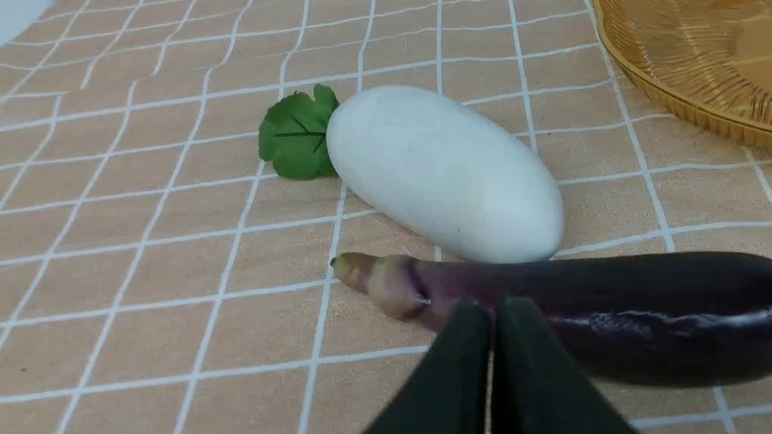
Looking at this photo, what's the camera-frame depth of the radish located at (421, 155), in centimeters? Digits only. 27.4
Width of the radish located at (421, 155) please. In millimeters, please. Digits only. 57
